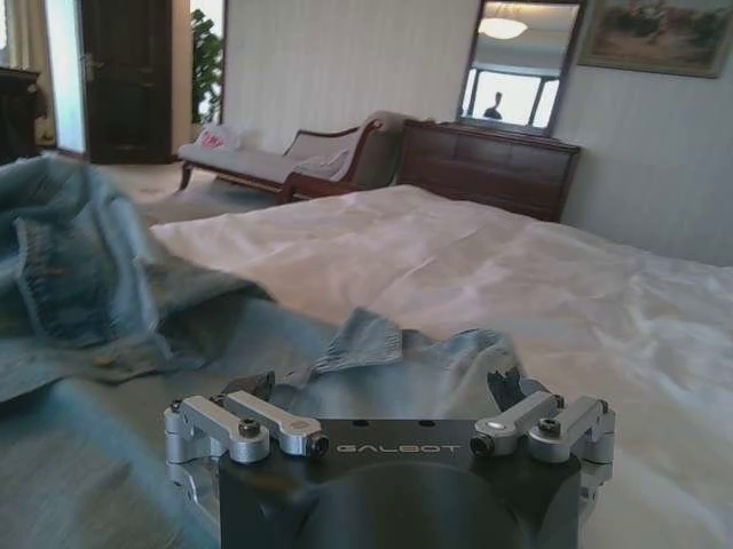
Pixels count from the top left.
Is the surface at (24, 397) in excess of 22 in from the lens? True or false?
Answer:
false
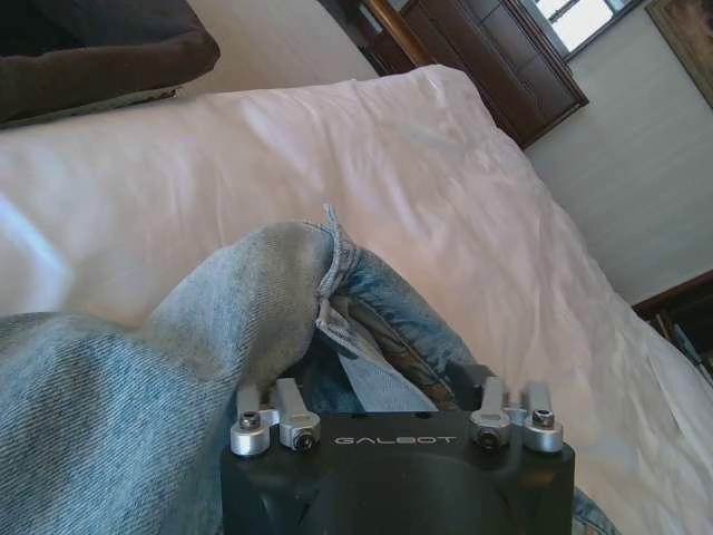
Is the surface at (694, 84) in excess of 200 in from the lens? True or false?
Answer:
false
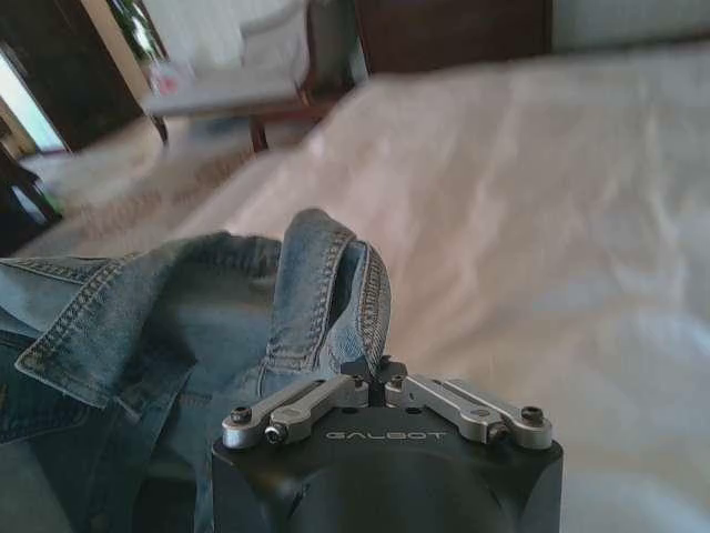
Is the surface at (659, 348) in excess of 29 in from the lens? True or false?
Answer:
false
